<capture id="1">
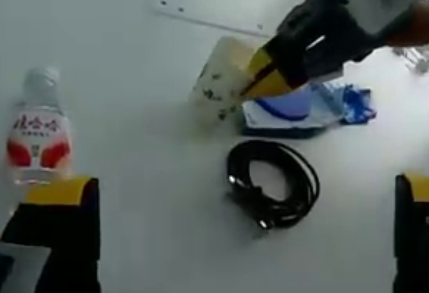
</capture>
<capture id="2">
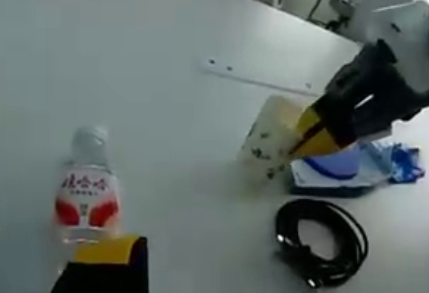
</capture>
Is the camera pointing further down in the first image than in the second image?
yes
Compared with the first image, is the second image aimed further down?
no
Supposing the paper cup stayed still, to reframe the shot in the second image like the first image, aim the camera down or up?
down
